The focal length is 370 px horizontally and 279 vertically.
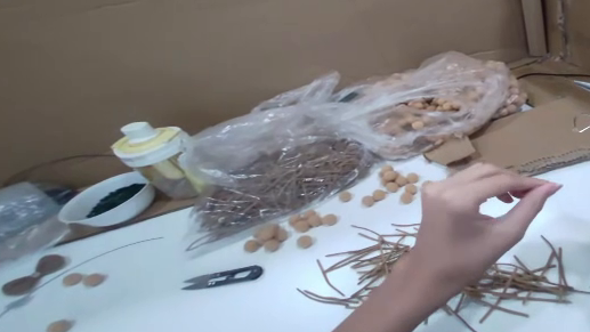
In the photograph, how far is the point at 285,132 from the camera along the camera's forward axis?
600mm

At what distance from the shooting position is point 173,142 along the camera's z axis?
649 millimetres

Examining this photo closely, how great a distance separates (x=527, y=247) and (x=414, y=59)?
0.485 m

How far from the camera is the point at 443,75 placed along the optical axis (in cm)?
48.8

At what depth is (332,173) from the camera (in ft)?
1.853

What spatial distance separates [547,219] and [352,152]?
310 mm

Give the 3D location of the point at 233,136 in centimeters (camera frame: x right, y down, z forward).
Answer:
(-7.9, -5.7, 57.5)

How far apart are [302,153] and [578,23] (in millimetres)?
579

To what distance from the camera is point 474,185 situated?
0.215m

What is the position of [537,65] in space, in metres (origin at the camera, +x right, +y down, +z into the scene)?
(0.491, -0.263, 0.640)

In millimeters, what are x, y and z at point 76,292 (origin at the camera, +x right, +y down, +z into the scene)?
(-240, 188, 650)

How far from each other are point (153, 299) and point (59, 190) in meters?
0.414

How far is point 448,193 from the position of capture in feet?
0.715

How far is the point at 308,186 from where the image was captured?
0.575 meters

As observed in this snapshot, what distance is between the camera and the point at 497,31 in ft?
2.025

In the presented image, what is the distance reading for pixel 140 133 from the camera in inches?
25.91
